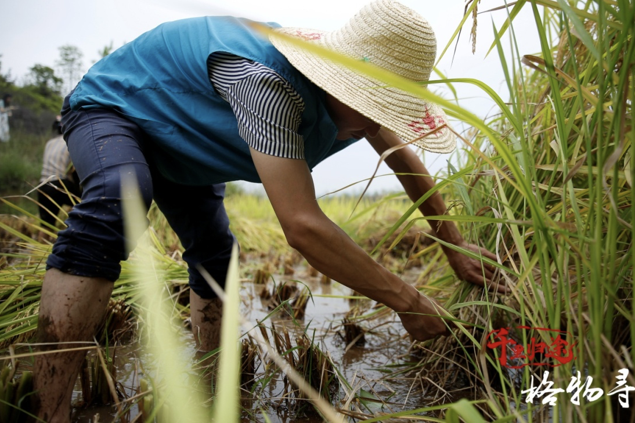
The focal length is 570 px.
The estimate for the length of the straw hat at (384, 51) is 43.2 cm.
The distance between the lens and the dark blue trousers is 113.4 cm.
